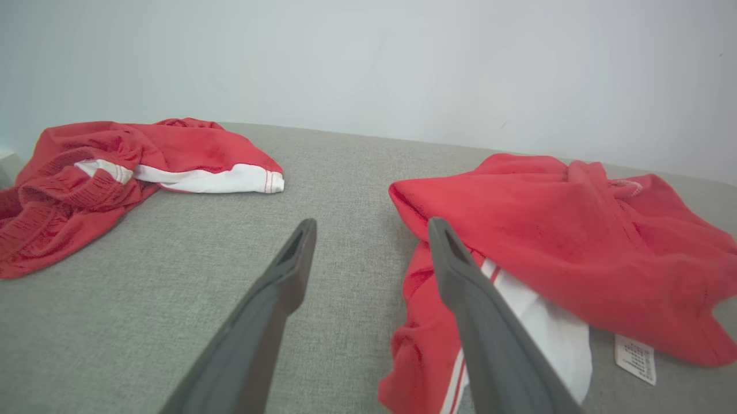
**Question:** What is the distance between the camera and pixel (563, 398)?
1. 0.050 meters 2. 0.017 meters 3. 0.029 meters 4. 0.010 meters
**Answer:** 1

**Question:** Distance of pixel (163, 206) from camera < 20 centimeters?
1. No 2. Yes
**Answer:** 1

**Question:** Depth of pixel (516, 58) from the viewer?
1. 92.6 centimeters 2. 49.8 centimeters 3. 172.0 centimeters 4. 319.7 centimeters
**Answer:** 2

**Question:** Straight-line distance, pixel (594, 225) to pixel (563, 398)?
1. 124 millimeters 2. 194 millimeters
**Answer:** 2

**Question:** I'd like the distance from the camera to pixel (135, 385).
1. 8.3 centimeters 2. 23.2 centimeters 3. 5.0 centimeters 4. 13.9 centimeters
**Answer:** 4

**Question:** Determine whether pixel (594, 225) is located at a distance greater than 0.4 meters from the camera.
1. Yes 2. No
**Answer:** 2

